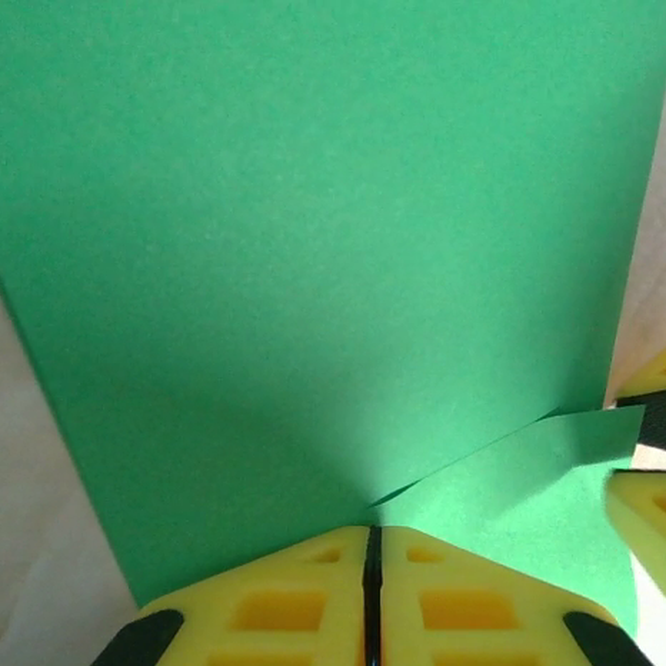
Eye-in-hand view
my fingertips and the thin bright green paper sheet @ 306,243: how far apart (cm)? -> 5.4 centimetres.
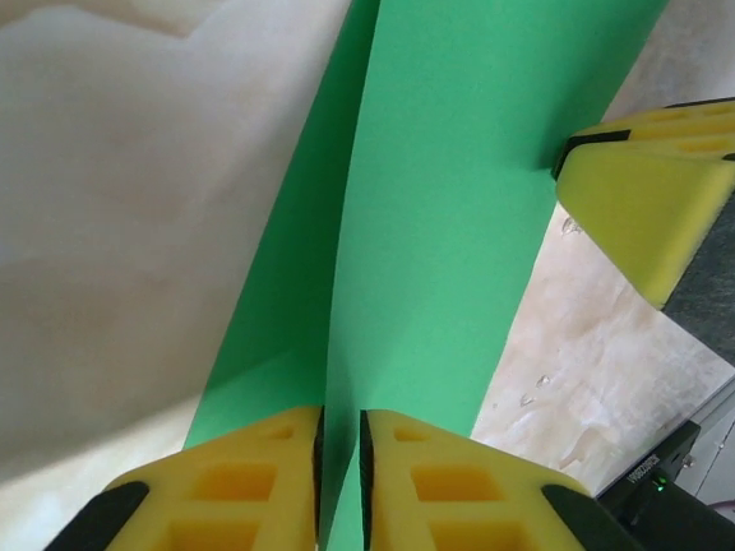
my fingertips and the thin bright green paper sheet @ 507,44: how far apart (cm)? -> 9.0 centimetres.
